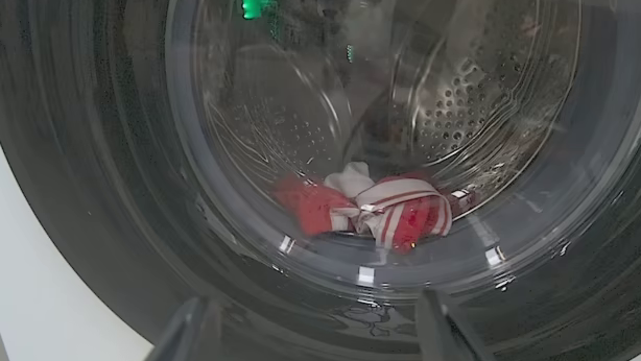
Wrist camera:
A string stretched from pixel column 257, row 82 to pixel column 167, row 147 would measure 7.6 centimeters.
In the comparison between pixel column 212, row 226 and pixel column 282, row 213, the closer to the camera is pixel column 212, row 226.
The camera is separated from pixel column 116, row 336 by 36.2 centimeters.
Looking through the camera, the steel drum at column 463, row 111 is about 37.5 centimeters away.
